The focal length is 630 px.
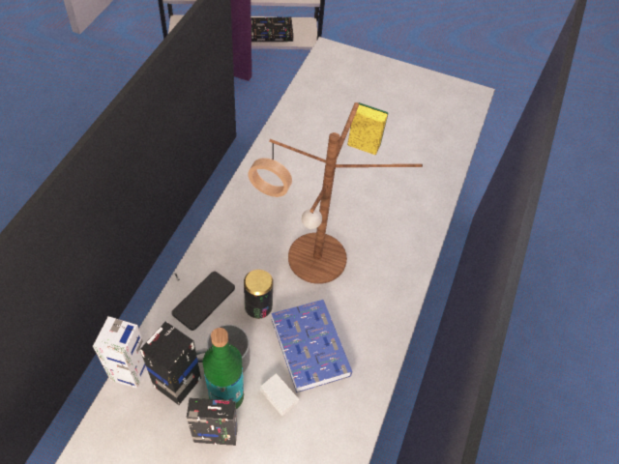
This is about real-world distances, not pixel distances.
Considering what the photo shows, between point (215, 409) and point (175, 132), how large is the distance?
1.127 m

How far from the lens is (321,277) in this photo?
153.5cm

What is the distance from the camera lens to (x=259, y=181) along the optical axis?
140.5cm

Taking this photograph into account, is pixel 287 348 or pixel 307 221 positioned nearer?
pixel 307 221

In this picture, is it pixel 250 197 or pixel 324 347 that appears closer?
pixel 324 347

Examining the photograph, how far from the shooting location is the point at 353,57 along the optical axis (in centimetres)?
202.7

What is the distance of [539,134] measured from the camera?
1.424 meters

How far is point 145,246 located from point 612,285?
1.688 meters

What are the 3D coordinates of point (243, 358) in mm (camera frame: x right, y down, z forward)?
(-141, 268, 1336)

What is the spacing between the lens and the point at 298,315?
145.6 centimetres

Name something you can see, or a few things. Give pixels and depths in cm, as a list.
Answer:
- box (121, 352): 121.6 cm
- bottle (223, 369): 117.9 cm
- block (279, 394): 134.9 cm
- sponge (368, 129): 136.4 cm

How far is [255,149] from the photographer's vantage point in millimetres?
1777

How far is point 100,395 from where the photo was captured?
4.413ft

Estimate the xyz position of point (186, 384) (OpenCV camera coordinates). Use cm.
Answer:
(-25.9, 31.9, 131.5)

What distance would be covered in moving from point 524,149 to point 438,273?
0.816 metres

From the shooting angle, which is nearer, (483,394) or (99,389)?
(483,394)

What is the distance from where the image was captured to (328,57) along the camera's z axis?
6.627 feet

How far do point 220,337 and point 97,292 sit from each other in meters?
0.937
